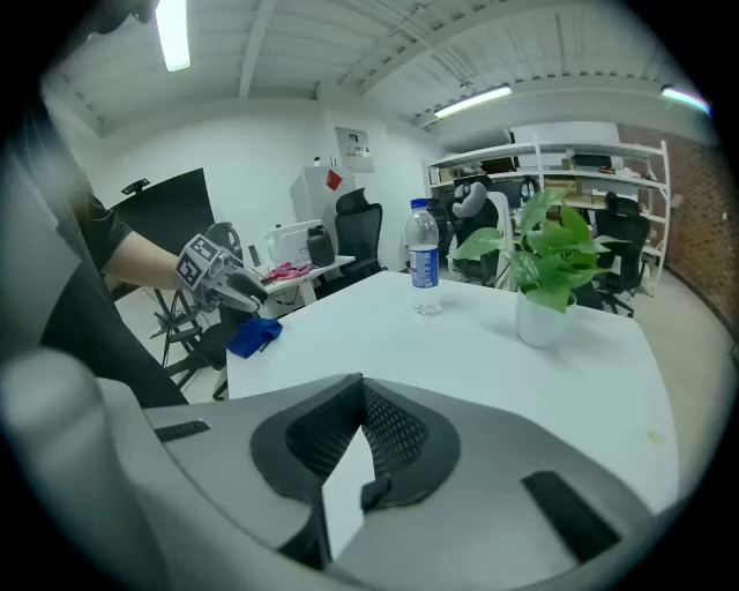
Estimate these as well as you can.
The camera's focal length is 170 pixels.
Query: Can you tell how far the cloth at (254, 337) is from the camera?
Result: 34.9cm
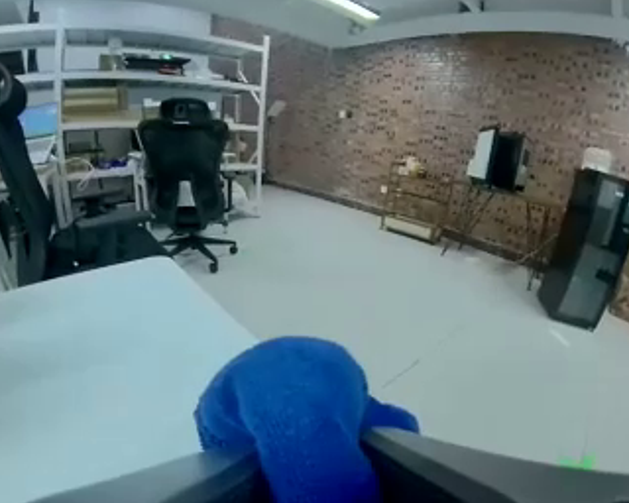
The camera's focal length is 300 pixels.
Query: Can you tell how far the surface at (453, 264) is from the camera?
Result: 258.1cm
